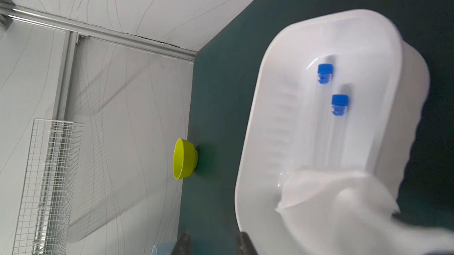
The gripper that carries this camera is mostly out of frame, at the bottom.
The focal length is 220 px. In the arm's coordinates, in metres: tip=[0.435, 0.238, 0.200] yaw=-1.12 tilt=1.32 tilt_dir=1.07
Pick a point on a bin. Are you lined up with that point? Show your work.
Bin: pixel (255, 118)
Going straight down, the gripper lands at: (447, 244)
Error right in the picture ≈ -0.120 m
Error up in the picture ≈ 0.134 m
Picture right, in the arm's axes = (cos(yaw), sin(yaw)) = (cos(-1.12), sin(-1.12)) = (0.436, -0.900)
Picture up, in the arm's axes = (-sin(yaw), cos(yaw)) = (0.900, 0.436)
Move = error right * picture right + error up * picture up = -0.120 * (0.436, -0.900) + 0.134 * (0.900, 0.436) = (0.068, 0.166) m
New position = tip + move = (0.435, 0.238) + (0.068, 0.166) = (0.503, 0.404) m
Distance to move = sqrt(0.068^2 + 0.166^2) = 0.179 m
Lined up (within 0.02 m)? 0.179 >= 0.02, so no
